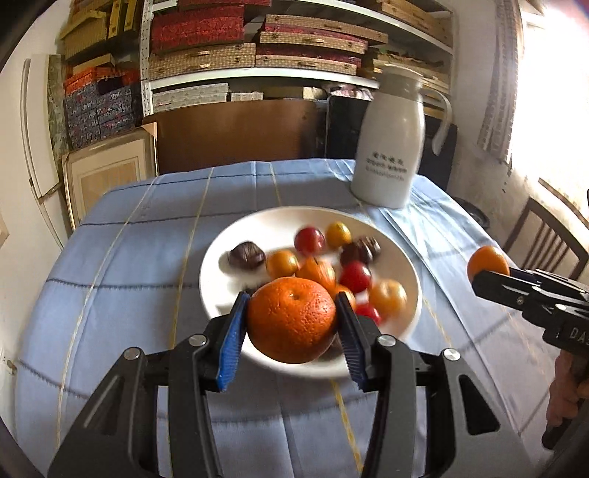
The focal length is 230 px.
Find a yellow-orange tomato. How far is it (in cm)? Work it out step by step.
Location: (283, 263)
Opposite edges: (265, 266), (298, 261)
Size in pixels = sqrt((298 - 265)^2 + (266 - 261)^2) = 33 px
Physical size: about 3.7 cm
Depth = focal length * physical size / size in pixels = 230 * 3.7 / 33 = 25.8 cm
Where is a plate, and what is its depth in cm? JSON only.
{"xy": [272, 229], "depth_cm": 33.1}
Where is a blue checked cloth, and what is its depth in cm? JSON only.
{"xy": [275, 425], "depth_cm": 14.7}
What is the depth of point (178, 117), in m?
0.888
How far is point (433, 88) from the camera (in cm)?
98.3
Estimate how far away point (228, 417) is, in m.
0.149
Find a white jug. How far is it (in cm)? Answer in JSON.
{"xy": [389, 152], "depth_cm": 37.5}
